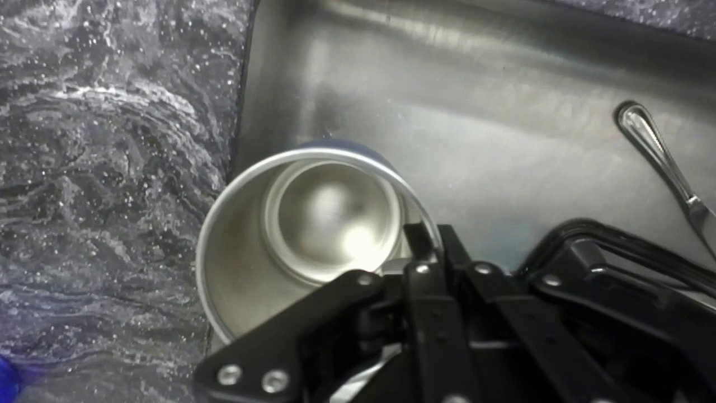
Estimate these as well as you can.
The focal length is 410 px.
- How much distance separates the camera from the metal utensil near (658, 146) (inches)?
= 13.5
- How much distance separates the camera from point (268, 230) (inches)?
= 8.2
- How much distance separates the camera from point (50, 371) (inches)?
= 11.8
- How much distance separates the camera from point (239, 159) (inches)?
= 10.0
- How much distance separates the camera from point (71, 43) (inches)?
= 9.2
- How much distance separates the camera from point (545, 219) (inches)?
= 14.6
